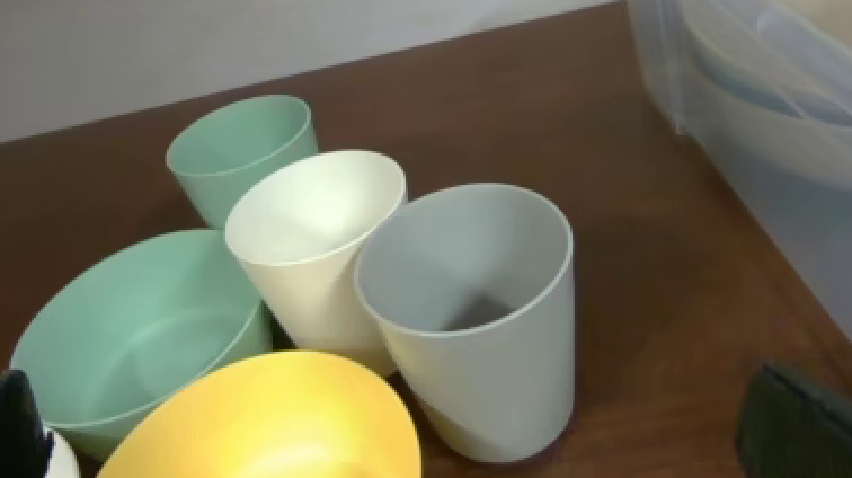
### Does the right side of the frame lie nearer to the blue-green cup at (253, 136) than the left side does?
no

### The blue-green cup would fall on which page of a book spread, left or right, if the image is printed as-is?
left

